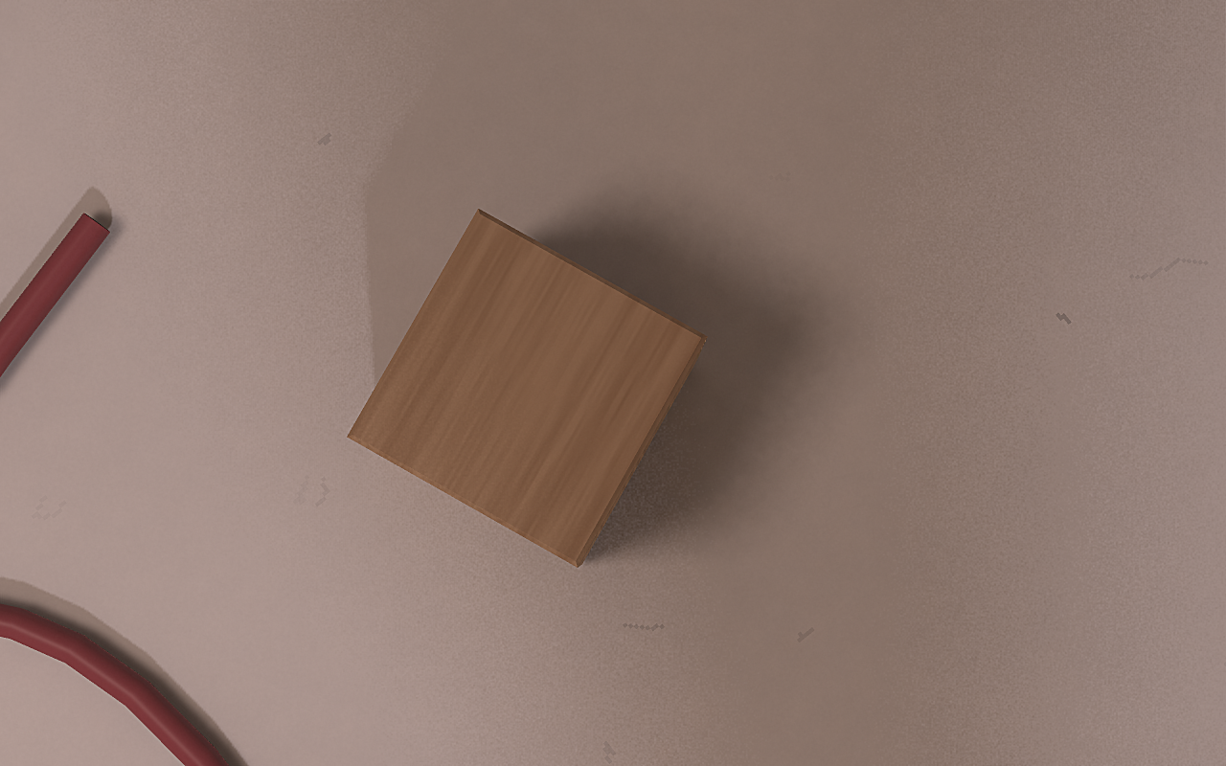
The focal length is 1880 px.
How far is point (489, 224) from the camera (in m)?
0.266
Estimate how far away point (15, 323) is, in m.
0.298
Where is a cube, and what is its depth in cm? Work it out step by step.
Location: (528, 388)
Edges: (413, 322), (644, 453)
Apparent size = √((644 − 413)² + (453 − 322)²) = 266 px
Real size ≈ 3.7 cm
Depth = focal length × real size ÷ apparent size = 1880 × 3.7 ÷ 266 = 26.2 cm
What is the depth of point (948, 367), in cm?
30.2
